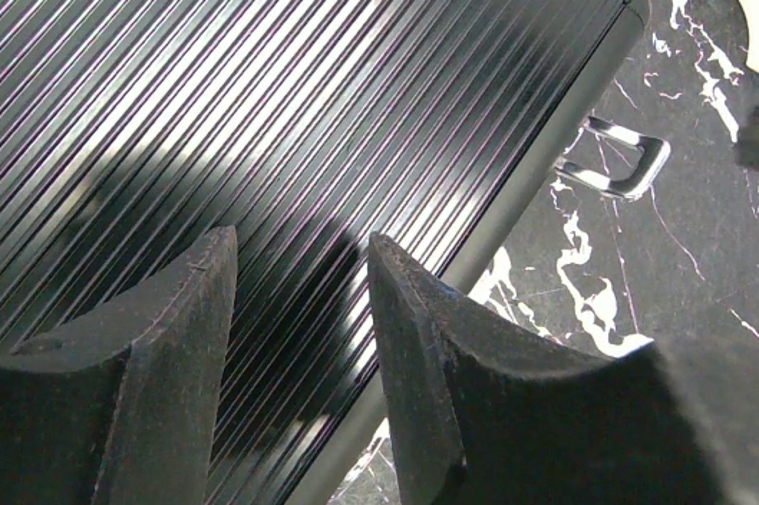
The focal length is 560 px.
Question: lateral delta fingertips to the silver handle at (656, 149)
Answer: Right: 4.6in.

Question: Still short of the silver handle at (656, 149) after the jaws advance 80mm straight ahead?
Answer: No.

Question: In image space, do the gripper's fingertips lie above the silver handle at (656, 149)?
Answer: No.

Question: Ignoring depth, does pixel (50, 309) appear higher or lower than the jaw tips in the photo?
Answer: Lower.

